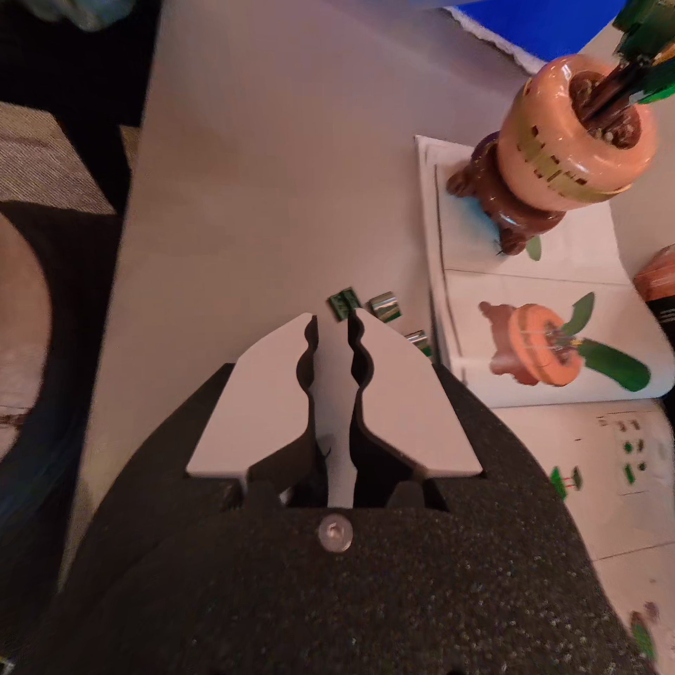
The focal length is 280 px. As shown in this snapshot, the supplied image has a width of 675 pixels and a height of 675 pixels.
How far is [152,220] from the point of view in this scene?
0.512 ft

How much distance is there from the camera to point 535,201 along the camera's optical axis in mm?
170

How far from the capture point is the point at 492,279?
200 millimetres

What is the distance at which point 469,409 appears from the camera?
3.06 inches

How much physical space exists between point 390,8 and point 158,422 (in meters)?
0.348

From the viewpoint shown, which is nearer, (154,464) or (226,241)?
(154,464)

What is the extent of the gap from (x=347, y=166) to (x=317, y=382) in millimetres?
146

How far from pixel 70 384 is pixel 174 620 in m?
0.237

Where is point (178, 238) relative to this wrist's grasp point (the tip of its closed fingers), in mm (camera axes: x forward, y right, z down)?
(14, -87, -44)

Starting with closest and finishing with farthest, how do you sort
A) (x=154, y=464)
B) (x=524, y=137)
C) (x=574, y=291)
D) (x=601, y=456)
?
1. (x=154, y=464)
2. (x=524, y=137)
3. (x=601, y=456)
4. (x=574, y=291)

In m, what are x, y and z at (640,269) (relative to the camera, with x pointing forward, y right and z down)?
(0.241, 0.258, -0.058)

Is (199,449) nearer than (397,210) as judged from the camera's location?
Yes

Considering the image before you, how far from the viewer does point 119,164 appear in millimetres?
325

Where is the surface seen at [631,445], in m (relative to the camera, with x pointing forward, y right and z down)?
(0.196, 0.204, 0.075)

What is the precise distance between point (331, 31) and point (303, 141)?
102 millimetres

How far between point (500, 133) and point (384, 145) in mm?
74

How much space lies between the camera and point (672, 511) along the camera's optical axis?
0.199 m

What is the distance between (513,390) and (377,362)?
128 millimetres

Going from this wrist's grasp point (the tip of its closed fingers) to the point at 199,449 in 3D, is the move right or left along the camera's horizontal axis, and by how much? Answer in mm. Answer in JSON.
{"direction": "left", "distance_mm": 31}

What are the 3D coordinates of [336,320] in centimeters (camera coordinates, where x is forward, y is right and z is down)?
(17.0, -0.1, -1.0)

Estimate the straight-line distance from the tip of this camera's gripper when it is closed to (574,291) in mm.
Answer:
194

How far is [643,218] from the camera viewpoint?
25.4 cm

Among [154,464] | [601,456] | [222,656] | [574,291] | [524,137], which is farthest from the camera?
[574,291]

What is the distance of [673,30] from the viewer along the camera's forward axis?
0.410ft

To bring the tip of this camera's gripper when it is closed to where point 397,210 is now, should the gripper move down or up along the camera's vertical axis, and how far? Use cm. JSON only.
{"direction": "up", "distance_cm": 7.7}

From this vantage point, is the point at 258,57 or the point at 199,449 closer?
the point at 199,449

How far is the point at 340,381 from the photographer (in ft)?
0.538
